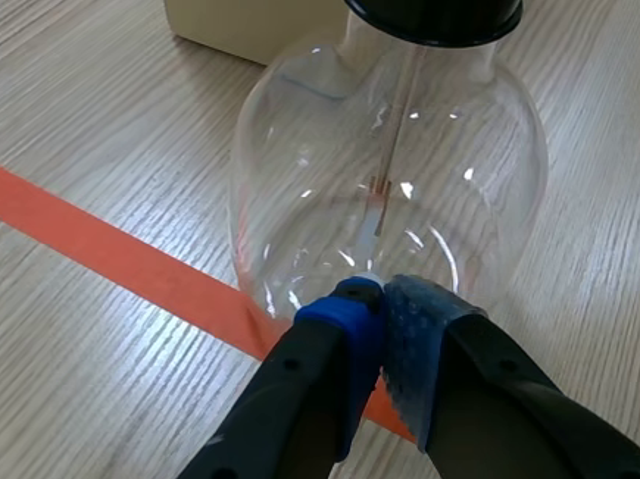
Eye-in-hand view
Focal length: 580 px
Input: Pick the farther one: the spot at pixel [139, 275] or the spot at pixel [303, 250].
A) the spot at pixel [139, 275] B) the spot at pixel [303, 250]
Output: A
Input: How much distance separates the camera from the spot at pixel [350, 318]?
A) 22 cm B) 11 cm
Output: B
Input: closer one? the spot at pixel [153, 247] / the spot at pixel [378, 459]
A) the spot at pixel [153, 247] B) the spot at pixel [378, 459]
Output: B
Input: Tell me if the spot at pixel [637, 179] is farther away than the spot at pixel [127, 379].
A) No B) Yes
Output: B
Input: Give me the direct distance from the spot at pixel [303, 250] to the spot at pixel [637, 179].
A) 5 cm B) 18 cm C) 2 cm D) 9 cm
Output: B
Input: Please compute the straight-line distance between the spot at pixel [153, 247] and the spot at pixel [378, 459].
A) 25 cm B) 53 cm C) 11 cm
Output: C
